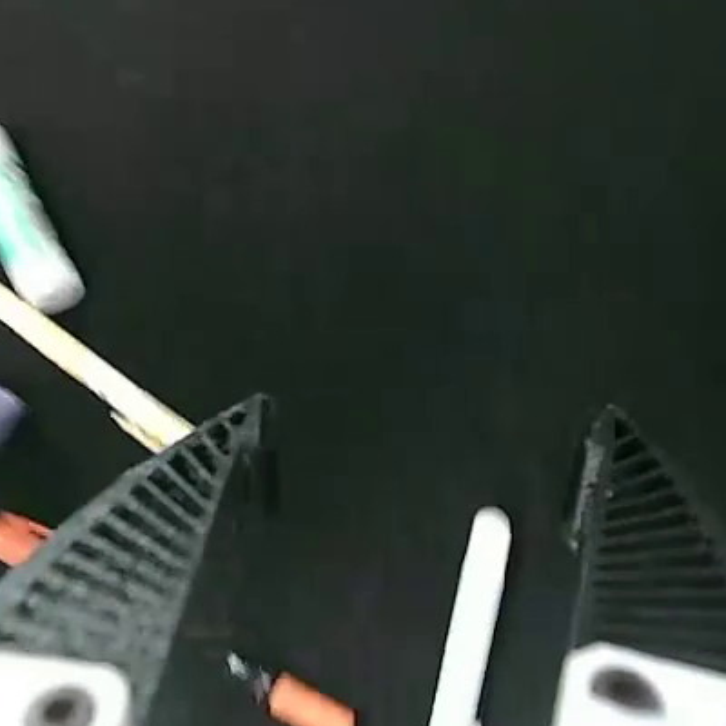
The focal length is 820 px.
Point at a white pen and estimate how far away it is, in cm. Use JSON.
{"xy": [467, 618], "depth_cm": 26.4}
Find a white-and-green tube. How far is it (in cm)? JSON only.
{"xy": [9, 213], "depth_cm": 31.4}
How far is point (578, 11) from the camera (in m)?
0.295
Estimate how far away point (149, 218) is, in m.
0.326
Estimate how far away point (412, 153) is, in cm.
30.2
